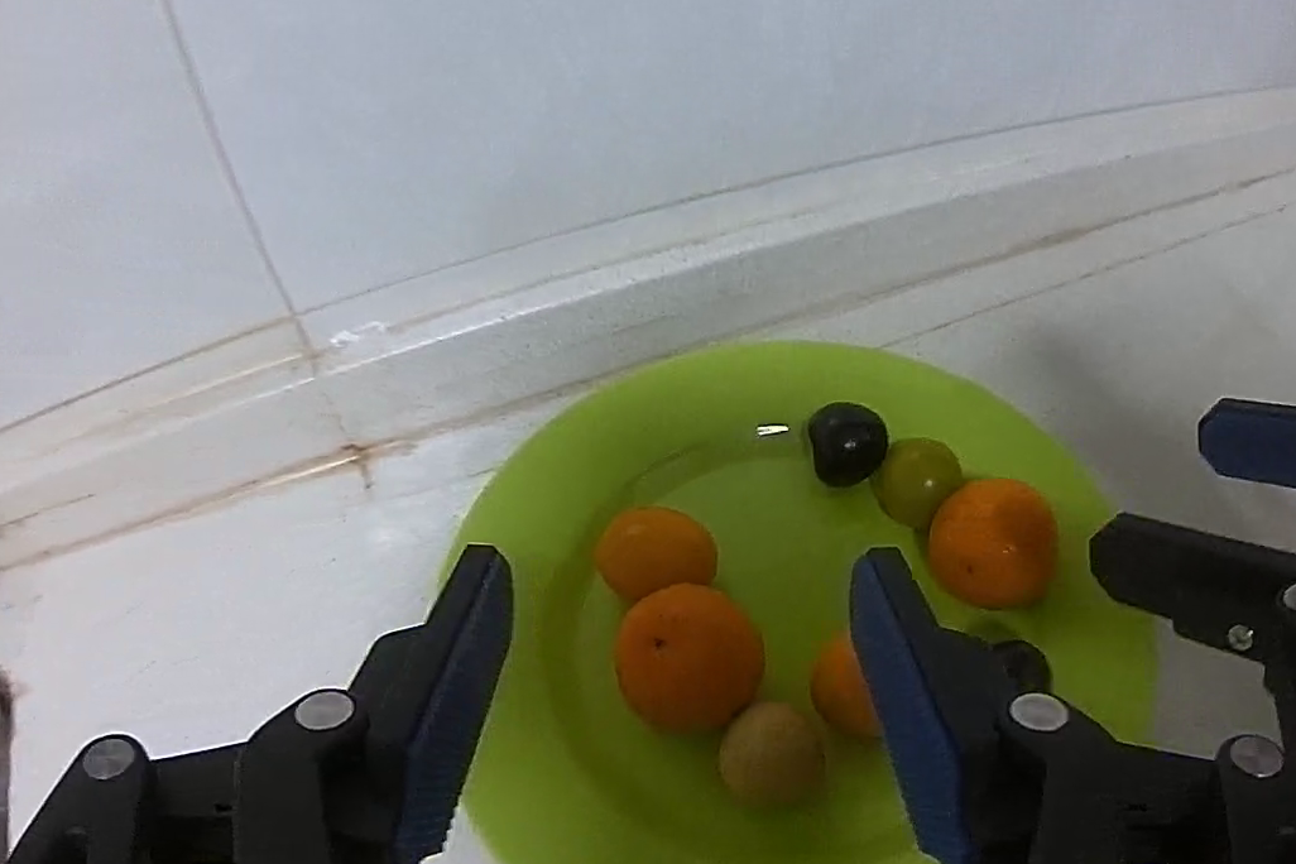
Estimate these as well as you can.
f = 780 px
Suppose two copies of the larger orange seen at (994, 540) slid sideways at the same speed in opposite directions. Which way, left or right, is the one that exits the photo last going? left
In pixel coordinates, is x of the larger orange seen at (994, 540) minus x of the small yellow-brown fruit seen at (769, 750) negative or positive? positive
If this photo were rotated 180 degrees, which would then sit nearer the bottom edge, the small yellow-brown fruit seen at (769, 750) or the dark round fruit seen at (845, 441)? the dark round fruit
